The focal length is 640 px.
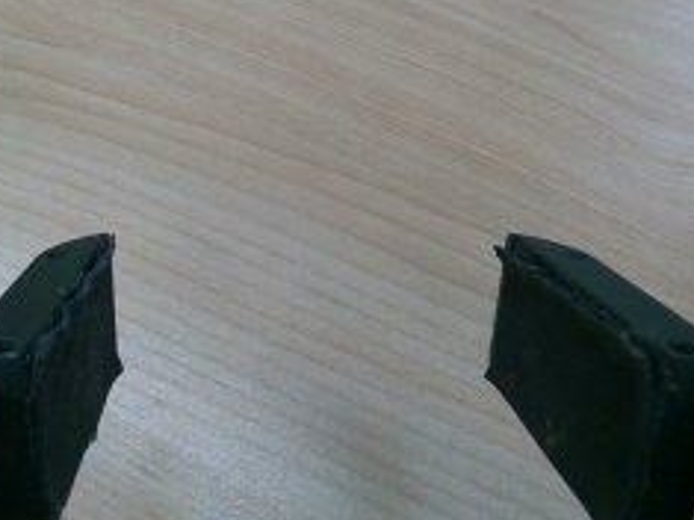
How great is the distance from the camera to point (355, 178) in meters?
0.181

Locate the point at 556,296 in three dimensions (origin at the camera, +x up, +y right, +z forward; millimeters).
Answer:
(-5, 27, 90)

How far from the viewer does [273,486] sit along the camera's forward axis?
0.135 m

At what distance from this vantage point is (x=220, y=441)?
0.452ft

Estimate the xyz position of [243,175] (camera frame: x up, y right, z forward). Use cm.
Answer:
(2.3, -2.9, 17.5)

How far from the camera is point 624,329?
0.261ft

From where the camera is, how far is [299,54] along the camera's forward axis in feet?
0.665

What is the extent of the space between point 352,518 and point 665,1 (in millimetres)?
214

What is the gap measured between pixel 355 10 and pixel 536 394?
6.33 inches

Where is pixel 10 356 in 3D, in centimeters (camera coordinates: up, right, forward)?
(-1.0, -3.5, 6.3)

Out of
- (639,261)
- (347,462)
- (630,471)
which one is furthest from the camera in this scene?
(639,261)

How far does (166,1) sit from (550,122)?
129 mm

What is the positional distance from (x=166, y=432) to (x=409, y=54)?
0.140 m

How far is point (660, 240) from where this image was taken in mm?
186

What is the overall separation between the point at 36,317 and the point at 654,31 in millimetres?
232

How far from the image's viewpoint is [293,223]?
170 millimetres

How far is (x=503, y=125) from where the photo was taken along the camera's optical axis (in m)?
0.200

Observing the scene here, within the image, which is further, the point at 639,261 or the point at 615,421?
the point at 639,261

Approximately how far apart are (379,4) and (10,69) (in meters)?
0.124

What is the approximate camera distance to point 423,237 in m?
0.174

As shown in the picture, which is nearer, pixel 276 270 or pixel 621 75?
pixel 276 270

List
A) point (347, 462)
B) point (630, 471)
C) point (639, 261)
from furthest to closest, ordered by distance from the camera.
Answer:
point (639, 261) → point (347, 462) → point (630, 471)

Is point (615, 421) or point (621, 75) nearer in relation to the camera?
point (615, 421)
